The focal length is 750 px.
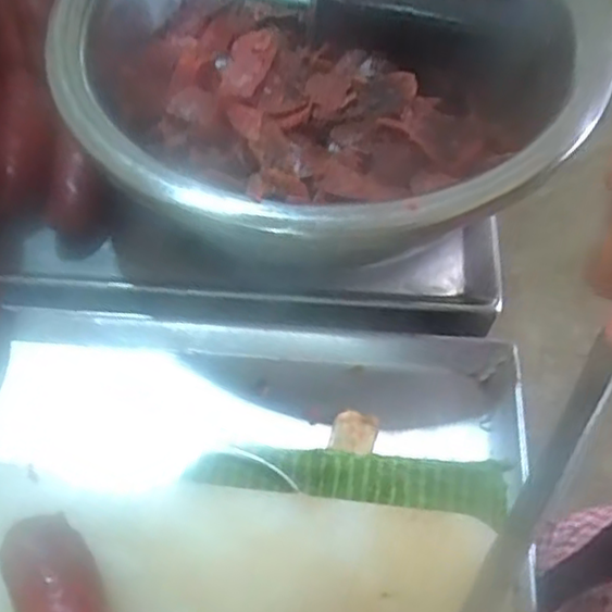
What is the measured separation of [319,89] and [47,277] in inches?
7.28

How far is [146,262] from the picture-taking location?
17.44 inches

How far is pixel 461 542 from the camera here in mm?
349

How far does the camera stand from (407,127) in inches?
14.90

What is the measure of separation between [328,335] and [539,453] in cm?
105.0

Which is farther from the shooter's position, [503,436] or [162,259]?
[162,259]

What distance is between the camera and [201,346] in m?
0.426

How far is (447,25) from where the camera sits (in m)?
0.384

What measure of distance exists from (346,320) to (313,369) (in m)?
0.034

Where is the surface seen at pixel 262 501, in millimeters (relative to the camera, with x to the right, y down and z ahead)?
(-21, 94, 358)

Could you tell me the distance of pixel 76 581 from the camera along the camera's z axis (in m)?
0.307

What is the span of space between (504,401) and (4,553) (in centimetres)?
26.2

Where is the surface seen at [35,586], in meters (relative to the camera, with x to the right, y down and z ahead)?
(-0.112, 0.116, 0.298)

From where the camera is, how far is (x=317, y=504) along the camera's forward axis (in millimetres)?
358

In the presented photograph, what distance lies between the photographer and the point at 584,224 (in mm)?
1296

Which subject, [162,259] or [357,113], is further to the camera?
[162,259]

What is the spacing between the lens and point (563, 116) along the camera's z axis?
14.69 inches

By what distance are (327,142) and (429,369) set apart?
0.134 m

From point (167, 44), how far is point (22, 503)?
282 millimetres

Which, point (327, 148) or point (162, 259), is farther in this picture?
point (162, 259)

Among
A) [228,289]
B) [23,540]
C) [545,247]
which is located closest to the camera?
[23,540]

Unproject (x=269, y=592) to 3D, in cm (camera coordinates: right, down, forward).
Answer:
(-1.7, 13.1, 33.8)

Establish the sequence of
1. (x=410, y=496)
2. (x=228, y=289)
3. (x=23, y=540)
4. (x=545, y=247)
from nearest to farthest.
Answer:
1. (x=23, y=540)
2. (x=410, y=496)
3. (x=228, y=289)
4. (x=545, y=247)
